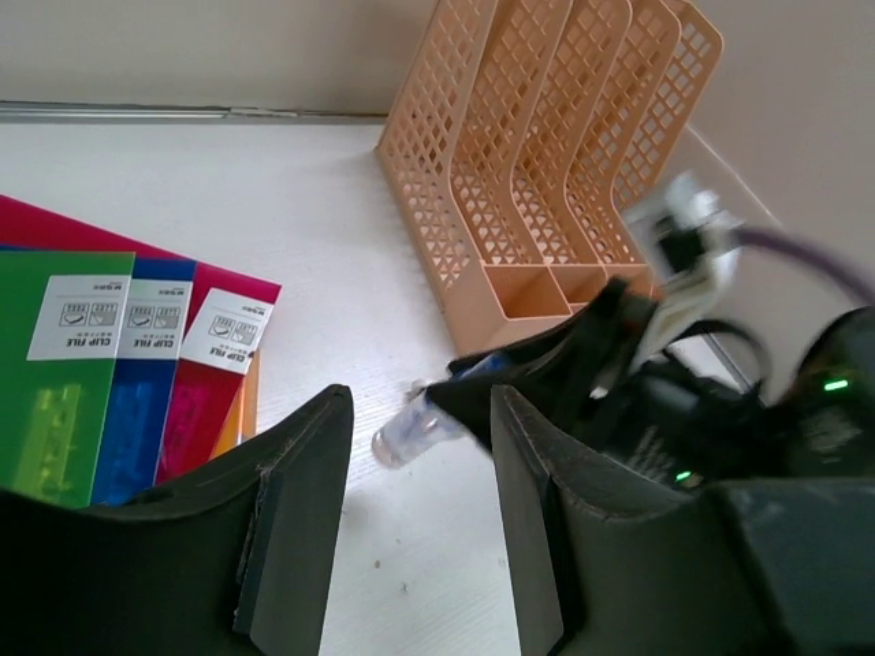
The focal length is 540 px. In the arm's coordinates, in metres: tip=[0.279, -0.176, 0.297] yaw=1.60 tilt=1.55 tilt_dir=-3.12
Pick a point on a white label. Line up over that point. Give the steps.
White label: pixel (77, 327)
Where the gripper would land: (266, 601)
Error right in the picture ≈ -0.163 m
Error up in the picture ≈ 0.148 m
Picture right, in the arm's axes = (cos(yaw), sin(yaw)) = (cos(1.60), sin(1.60)) = (-0.029, 1.000)
Picture up, in the arm's axes = (-sin(yaw), cos(yaw)) = (-1.000, -0.029)
Move = error right × picture right + error up × picture up = -0.163 × (-0.029, 1.000) + 0.148 × (-1.000, -0.029) = (-0.143, -0.167) m
Target = tip + move = (0.279, -0.176) + (-0.143, -0.167) = (0.136, -0.343) m
Length of the move = √((-0.143)² + (-0.167)²) = 0.220 m
Lined up to begin with (within 0.02 m)? 0.220 ≥ 0.02, so no
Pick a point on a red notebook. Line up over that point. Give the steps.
Red notebook: pixel (233, 304)
Where the gripper would land: (266, 601)
Error right in the picture ≈ -0.073 m
Error up in the picture ≈ 0.210 m
Picture right, in the arm's axes = (cos(yaw), sin(yaw)) = (cos(1.60), sin(1.60)) = (-0.029, 1.000)
Picture up, in the arm's axes = (-sin(yaw), cos(yaw)) = (-1.000, -0.029)
Move = error right × picture right + error up × picture up = -0.073 × (-0.029, 1.000) + 0.210 × (-1.000, -0.029) = (-0.208, -0.079) m
Target = tip + move = (0.279, -0.176) + (-0.208, -0.079) = (0.071, -0.255) m
Length of the move = √((-0.208)² + (-0.079)²) = 0.222 m
Lined up to begin with (within 0.02 m)? 0.222 ≥ 0.02, so no
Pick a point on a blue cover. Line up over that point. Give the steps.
Blue cover: pixel (144, 381)
Where the gripper would land: (266, 601)
Error right in the picture ≈ -0.112 m
Error up in the picture ≈ 0.122 m
Picture right, in the arm's axes = (cos(yaw), sin(yaw)) = (cos(1.60), sin(1.60)) = (-0.029, 1.000)
Picture up, in the arm's axes = (-sin(yaw), cos(yaw)) = (-1.000, -0.029)
Move = error right × picture right + error up × picture up = -0.112 × (-0.029, 1.000) + 0.122 × (-1.000, -0.029) = (-0.119, -0.116) m
Target = tip + move = (0.279, -0.176) + (-0.119, -0.116) = (0.160, -0.292) m
Length of the move = √((-0.119)² + (-0.116)²) = 0.166 m
Lined up to begin with (within 0.02 m)? 0.166 ≥ 0.02, so no
